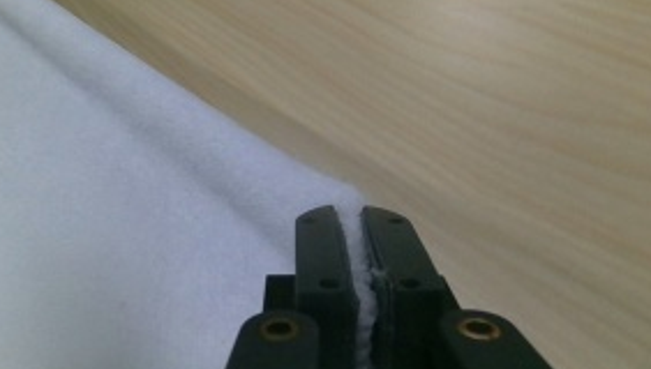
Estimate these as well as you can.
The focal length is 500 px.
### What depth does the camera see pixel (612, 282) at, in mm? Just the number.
172

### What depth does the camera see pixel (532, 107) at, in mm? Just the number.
221

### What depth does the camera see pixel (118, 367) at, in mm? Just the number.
178

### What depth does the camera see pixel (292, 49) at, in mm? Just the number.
278

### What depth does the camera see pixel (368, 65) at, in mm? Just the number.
258

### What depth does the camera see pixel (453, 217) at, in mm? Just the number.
199

